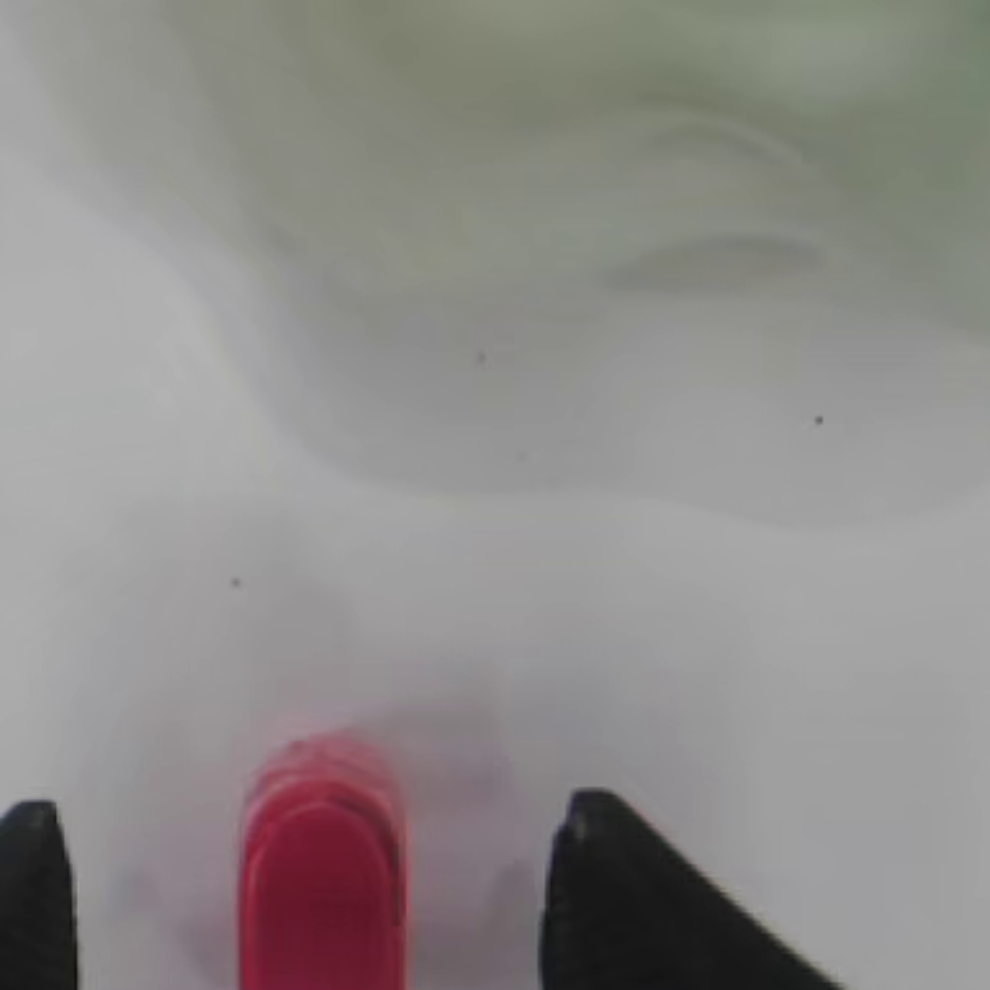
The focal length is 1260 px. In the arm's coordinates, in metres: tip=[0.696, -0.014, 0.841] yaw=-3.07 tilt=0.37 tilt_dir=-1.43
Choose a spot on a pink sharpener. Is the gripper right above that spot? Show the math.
Pink sharpener: pixel (325, 937)
Where the gripper would land: (302, 785)
Error right in the image ≈ 0.003 m
Error up in the image ≈ -0.016 m
Image right, in the arm's axes = (cos(yaw), sin(yaw)) = (cos(-3.07), sin(-3.07)) = (-0.997, -0.072)
Image up, in the arm's axes = (-sin(yaw), cos(yaw)) = (0.072, -0.997)
Move = error right × image right + error up × image up = 0.003 × (-0.997, -0.072) + (-0.016) × (0.072, -0.997) = (-0.004, 0.016) m
New position = tip + move = (0.696, -0.014) + (-0.004, 0.016) = (0.692, 0.002) m
Distance to move = √((-0.004)² + 0.016²) = 0.016 m
Lined up (within 0.02 m)? 0.016 < 0.02, so yes
